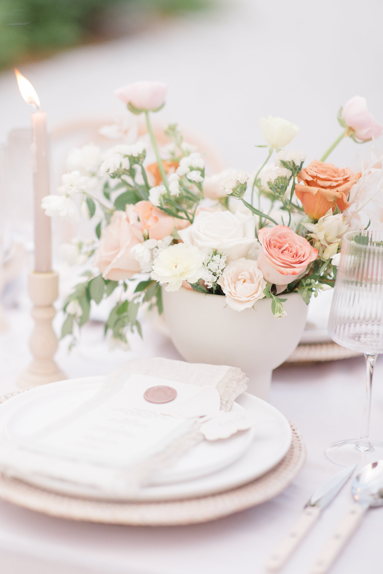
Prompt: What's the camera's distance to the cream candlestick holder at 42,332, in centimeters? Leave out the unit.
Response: 89.7

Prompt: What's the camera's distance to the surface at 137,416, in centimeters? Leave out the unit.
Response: 69.5

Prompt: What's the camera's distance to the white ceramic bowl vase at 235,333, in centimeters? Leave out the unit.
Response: 79.0

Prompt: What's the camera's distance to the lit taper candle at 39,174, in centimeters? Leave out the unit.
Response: 87.1

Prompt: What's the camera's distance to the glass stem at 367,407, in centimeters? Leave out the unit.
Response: 74.5

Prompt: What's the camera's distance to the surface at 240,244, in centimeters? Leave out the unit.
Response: 78.4

